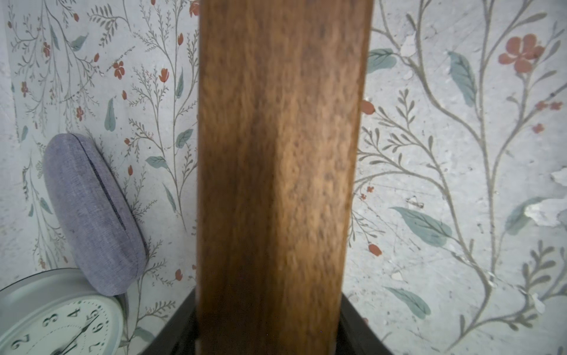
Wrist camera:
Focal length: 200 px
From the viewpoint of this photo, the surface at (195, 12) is 146 millimeters away.
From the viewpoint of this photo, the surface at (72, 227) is 174 millimeters away.
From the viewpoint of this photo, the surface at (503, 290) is 102 millimeters away.
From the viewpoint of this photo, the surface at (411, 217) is 113 millimeters away.
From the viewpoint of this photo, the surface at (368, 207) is 120 millimeters away.
